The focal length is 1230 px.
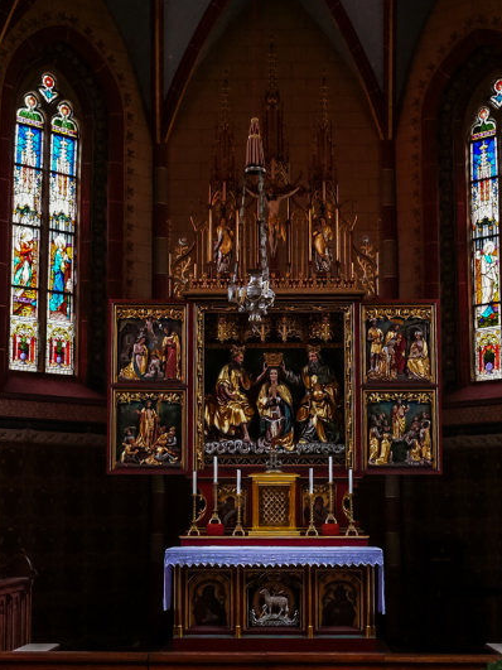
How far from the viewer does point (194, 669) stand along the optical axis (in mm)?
8096

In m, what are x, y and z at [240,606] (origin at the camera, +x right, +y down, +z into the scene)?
(-0.12, 3.11, 14.17)

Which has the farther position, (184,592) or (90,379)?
(90,379)

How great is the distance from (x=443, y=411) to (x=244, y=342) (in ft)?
12.9

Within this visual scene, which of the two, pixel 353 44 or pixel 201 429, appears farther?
pixel 353 44

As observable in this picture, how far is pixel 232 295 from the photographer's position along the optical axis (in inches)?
523

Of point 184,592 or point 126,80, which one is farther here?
point 126,80

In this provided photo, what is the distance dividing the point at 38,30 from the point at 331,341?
662cm

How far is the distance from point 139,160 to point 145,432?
5.55m

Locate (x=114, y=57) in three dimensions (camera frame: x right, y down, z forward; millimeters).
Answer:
(-2138, -4336, 19143)

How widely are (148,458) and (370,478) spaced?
4.46 m

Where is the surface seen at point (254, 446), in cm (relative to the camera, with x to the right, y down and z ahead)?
(4, 142, 1576)

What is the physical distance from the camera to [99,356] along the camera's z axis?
18.7 m

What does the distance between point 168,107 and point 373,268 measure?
203 inches

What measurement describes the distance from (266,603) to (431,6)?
990 centimetres

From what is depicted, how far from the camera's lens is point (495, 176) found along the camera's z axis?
1870 centimetres

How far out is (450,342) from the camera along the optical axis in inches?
739

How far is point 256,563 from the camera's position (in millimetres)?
13958

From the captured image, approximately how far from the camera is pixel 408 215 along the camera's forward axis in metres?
19.1

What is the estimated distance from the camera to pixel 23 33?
18.1m

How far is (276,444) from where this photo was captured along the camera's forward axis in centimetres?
1573
